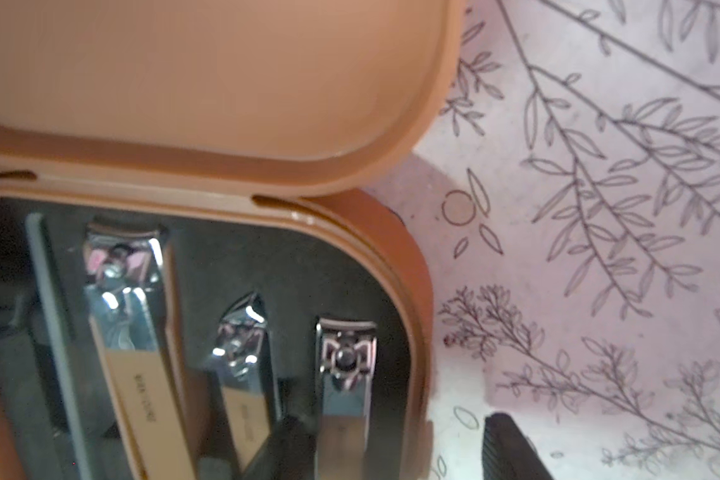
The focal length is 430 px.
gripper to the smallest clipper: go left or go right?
Going by the photo, left.
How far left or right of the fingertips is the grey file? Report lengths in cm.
My estimate is 7.8cm to the left.
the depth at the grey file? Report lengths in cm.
Its depth is about 10.1cm.
